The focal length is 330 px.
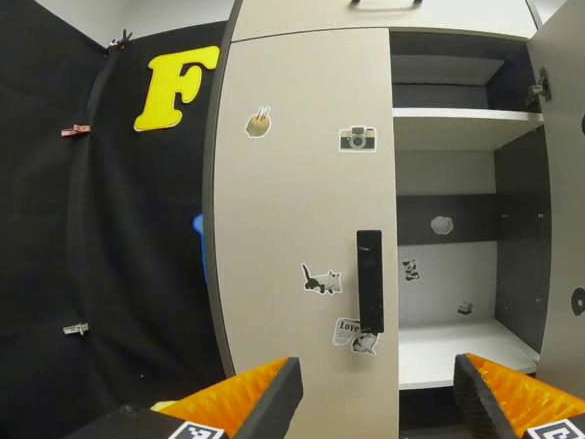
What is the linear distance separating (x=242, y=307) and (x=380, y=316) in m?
0.20

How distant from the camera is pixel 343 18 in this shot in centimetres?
41.4

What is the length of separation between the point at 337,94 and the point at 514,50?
1.149 feet

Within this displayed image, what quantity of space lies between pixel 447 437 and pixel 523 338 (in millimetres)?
298

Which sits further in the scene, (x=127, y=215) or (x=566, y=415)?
(x=127, y=215)

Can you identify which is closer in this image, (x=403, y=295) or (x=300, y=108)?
(x=300, y=108)

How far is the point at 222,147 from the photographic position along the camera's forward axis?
0.45 m

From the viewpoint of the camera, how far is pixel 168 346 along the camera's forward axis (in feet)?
3.17

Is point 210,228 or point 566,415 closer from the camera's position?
point 566,415

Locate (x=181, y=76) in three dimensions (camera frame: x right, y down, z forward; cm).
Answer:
(-39.5, -51.3, 91.7)

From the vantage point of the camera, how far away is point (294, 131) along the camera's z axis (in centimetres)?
42.8

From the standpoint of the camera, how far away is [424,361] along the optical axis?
495mm

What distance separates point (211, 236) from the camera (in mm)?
456

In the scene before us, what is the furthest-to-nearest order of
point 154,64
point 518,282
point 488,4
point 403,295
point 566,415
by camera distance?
point 154,64, point 403,295, point 518,282, point 488,4, point 566,415

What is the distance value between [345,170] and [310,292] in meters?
0.19

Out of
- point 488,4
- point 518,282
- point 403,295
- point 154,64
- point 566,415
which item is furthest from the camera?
point 154,64

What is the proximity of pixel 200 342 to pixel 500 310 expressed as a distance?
882 mm

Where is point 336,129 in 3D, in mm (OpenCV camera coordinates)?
(56, -138, 414)

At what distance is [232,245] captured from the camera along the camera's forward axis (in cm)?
45.2

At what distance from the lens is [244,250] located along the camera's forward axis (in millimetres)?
448

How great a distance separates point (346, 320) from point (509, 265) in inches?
16.08

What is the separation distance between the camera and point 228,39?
0.46m

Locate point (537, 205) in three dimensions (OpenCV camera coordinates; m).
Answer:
(0.405, -0.025, 0.420)
